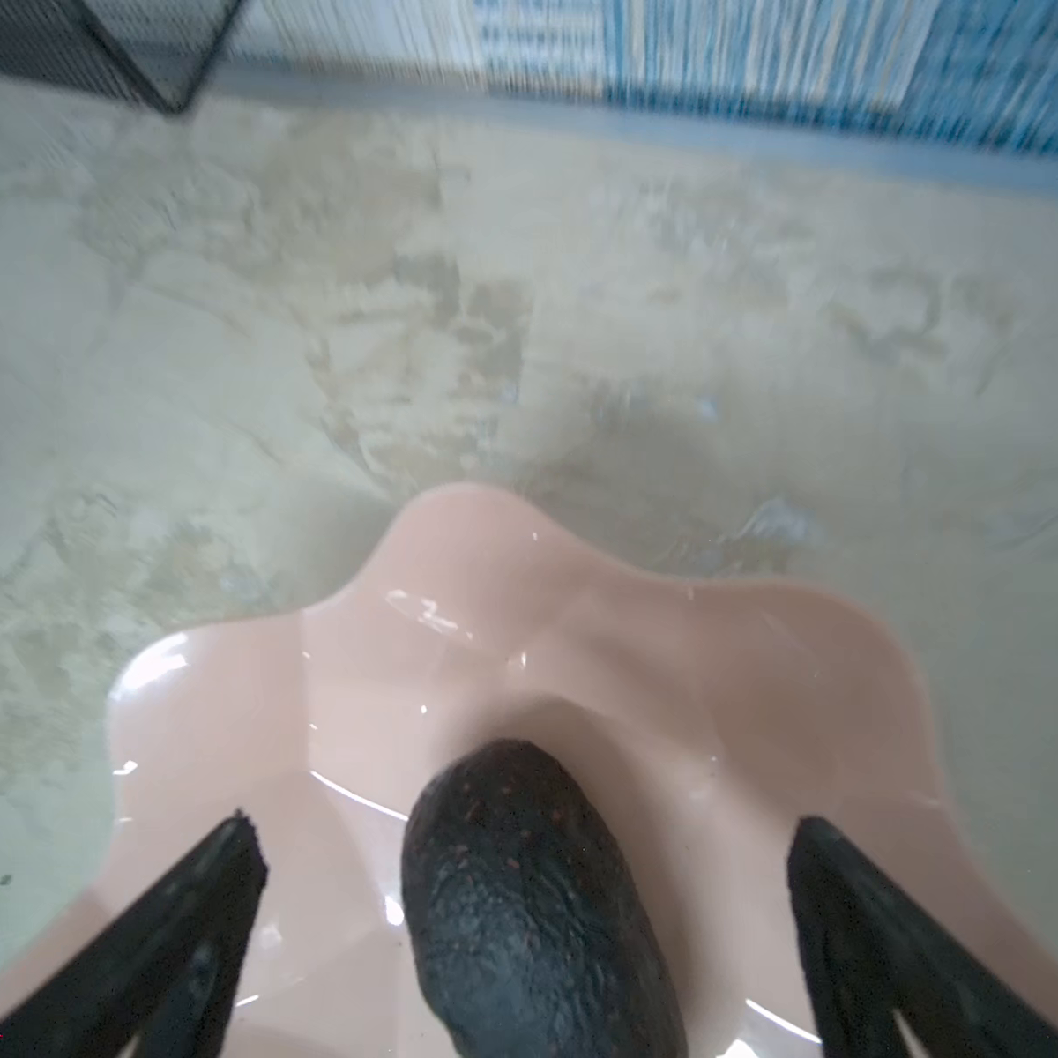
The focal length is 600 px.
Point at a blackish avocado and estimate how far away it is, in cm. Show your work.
Position in the image: (542, 972)
Edges: (416, 967), (633, 882)
Size in pixels = sqrt((633 - 416)^2 + (967 - 882)^2) = 233 px
Actual size ≈ 5.4 cm
Distance = focal length * actual size / size in pixels = 600 * 5.4 / 233 = 13.9 cm
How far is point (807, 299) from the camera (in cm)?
22.6
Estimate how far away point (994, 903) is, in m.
0.119
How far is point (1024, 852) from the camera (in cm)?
16.1
